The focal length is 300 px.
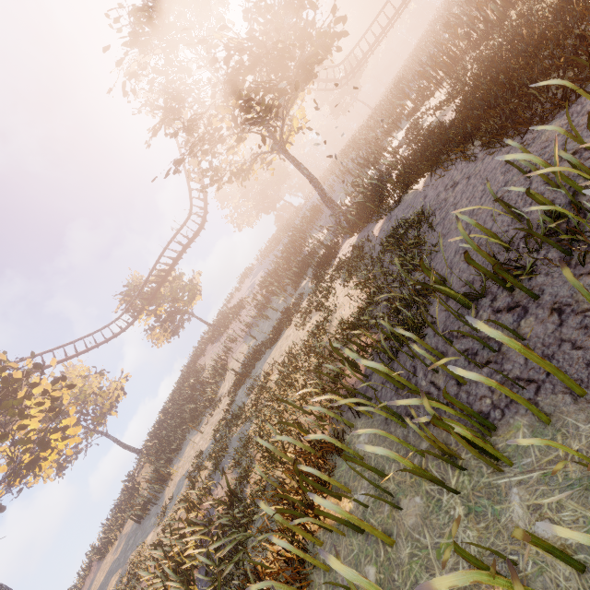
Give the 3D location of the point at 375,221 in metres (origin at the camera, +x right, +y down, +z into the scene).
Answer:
(3.34, -3.04, 12.23)

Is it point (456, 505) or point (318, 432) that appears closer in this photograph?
point (456, 505)

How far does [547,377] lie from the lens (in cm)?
270

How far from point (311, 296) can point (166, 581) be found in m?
10.9

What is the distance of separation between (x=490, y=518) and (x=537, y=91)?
25.0ft

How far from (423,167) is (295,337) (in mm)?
8090

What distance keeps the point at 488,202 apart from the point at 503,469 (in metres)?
4.65

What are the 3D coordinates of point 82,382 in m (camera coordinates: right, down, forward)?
(-21.41, 8.78, 29.72)

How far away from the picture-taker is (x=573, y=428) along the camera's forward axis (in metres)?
2.30

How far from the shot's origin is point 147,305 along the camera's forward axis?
104ft

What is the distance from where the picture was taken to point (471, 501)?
266cm

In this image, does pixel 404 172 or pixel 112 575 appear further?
pixel 112 575

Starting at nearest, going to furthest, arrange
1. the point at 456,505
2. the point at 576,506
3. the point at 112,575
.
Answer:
1. the point at 576,506
2. the point at 456,505
3. the point at 112,575

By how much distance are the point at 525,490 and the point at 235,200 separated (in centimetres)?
6072

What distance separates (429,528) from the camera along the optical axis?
113 inches

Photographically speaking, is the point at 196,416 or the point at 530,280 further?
the point at 196,416

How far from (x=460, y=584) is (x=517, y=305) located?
292cm

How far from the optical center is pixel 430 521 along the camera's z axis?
2889 millimetres

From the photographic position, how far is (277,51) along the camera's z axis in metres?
11.7

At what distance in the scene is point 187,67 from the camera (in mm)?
15062

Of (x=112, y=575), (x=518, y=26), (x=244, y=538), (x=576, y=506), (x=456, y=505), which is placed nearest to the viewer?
(x=576, y=506)

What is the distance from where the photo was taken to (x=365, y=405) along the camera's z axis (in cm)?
496

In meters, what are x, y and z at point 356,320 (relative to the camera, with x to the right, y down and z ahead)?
(1.54, 0.64, 7.40)
